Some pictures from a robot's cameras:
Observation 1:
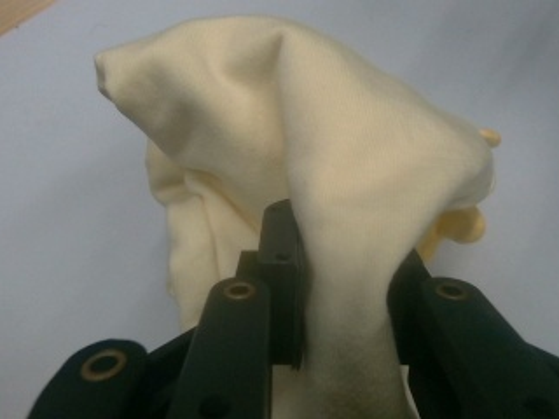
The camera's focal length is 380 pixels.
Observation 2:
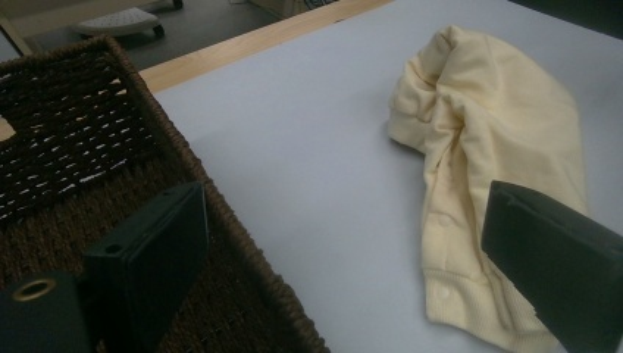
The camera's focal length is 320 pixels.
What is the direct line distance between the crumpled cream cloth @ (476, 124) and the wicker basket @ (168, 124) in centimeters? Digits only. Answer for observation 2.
21.0
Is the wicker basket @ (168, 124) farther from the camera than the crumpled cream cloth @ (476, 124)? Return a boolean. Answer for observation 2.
false
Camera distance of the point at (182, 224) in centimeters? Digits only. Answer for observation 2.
8.1
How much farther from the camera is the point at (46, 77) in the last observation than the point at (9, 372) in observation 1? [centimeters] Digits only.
3.2
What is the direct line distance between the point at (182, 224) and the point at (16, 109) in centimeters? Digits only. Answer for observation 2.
22.9
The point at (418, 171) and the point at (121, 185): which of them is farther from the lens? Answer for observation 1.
point at (121, 185)
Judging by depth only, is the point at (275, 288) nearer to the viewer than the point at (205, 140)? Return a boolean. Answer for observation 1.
true
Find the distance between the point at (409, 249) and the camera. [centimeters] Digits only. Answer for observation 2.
24.6
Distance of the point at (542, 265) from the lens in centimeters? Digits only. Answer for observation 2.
7.0
